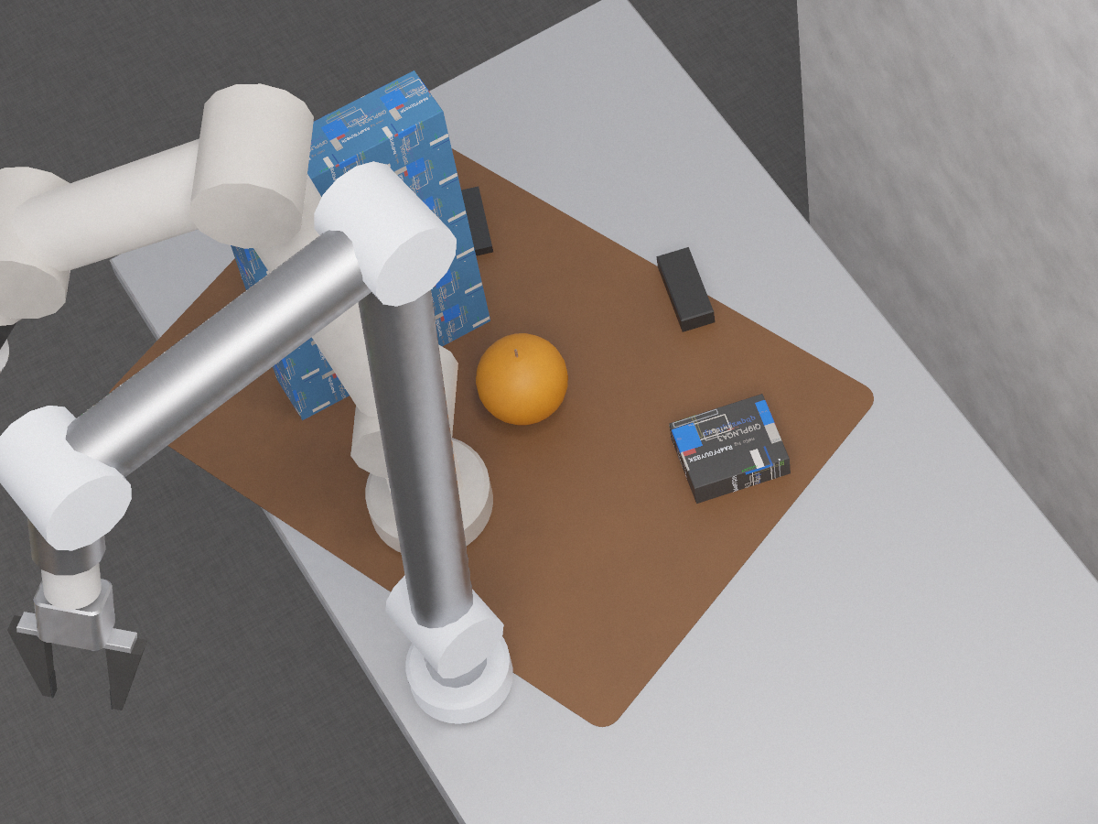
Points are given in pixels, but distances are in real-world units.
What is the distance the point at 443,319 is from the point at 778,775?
535 millimetres

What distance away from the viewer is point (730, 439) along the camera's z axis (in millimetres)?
2622

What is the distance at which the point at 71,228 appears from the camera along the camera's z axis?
231.5 centimetres

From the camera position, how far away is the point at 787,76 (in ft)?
13.066

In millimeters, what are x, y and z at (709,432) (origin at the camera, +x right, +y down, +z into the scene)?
(142, 18, 2628)

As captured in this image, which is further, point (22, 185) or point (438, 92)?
point (438, 92)

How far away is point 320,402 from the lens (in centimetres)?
270.7

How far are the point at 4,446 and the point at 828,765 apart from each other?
80.8 cm

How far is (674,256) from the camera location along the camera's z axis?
2.741 metres

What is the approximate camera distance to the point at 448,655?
7.971 feet

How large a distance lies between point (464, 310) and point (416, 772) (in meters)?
0.944

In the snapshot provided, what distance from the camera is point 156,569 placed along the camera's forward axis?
368.5cm

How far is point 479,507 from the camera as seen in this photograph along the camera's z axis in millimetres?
2608

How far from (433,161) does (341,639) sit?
1.196 metres

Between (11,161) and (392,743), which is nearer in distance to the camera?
(392,743)

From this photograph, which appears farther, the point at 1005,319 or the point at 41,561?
the point at 1005,319

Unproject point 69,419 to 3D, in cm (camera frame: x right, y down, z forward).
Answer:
(-32.9, 0.5, 203.3)
